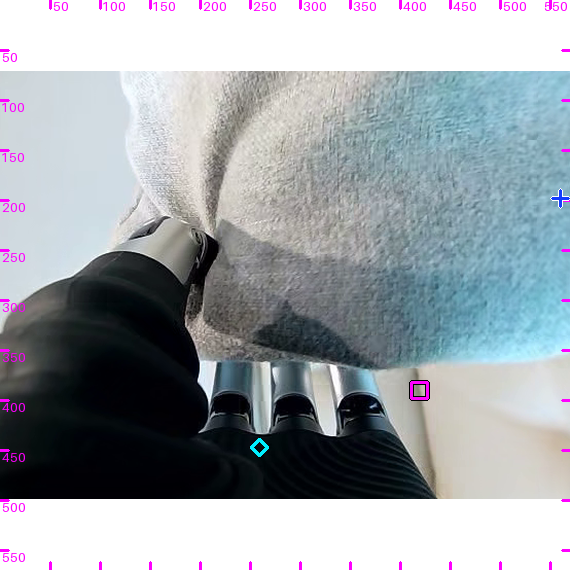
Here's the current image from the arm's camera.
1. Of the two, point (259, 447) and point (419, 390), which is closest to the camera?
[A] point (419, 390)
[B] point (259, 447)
B
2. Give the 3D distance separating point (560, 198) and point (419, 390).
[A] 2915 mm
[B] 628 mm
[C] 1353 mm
B
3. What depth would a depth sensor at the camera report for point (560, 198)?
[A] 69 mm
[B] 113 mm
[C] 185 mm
B
